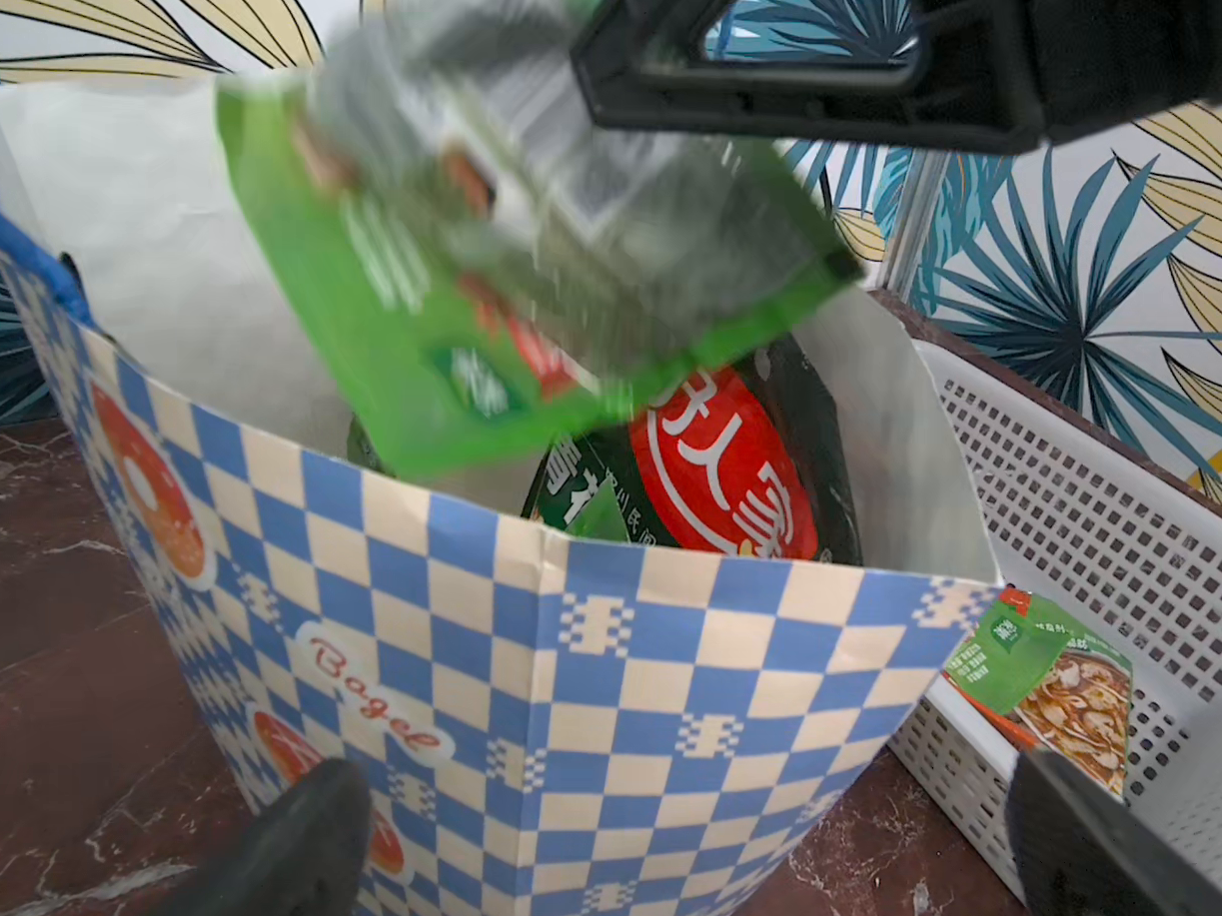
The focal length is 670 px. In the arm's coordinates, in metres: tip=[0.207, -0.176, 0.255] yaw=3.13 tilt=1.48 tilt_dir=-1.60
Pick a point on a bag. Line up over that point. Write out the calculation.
Bag: at (561, 684)
Spot straight below the gripper: below the image
Offset right in the image ≈ -0.020 m
Offset up in the image ≈ 0.022 m
Image right, in the arm's axes = (cos(yaw), sin(yaw)) = (cos(3.13), sin(3.13)) = (-1.000, 0.012)
Image up, in the arm's axes = (-sin(yaw), cos(yaw)) = (-0.012, -1.000)
Move = offset right × image right + offset up × image up = -0.020 × (-1.000, 0.012) + 0.022 × (-0.012, -1.000) = (0.020, -0.022) m
Target = tip + move = (0.207, -0.176) + (0.020, -0.022) = (0.227, -0.198) m
Distance to move = √(0.020² + (-0.022)²) = 0.030 m
Lined up to begin with (within 0.02 m)? 0.030 ≥ 0.02, so no
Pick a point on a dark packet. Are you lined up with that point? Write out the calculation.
Dark packet: at (727, 478)
Spot straight below the gripper: below the image
Offset right in the image ≈ 0.020 m
Offset up in the image ≈ 0.115 m
Image right, in the arm's axes = (cos(yaw), sin(yaw)) = (cos(3.13), sin(3.13)) = (-1.000, 0.012)
Image up, in the arm's axes = (-sin(yaw), cos(yaw)) = (-0.012, -1.000)
Move = offset right × image right + offset up × image up = 0.020 × (-1.000, 0.012) + 0.115 × (-0.012, -1.000) = (-0.021, -0.115) m
Target = tip + move = (0.207, -0.176) + (-0.021, -0.115) = (0.186, -0.291) m
Distance to move = √((-0.021)² + (-0.115)²) = 0.117 m
Lined up (within 0.02 m)? 0.117 ≥ 0.02, so no
